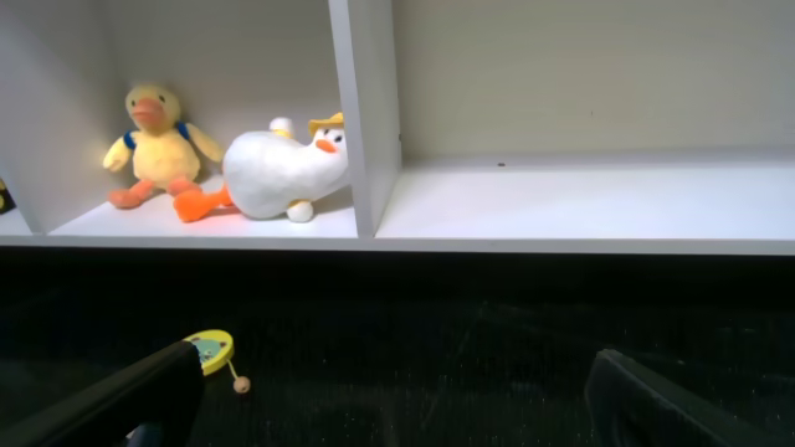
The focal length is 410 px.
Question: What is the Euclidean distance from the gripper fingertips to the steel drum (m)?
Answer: not visible

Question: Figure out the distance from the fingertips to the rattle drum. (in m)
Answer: roughly 0.282 m

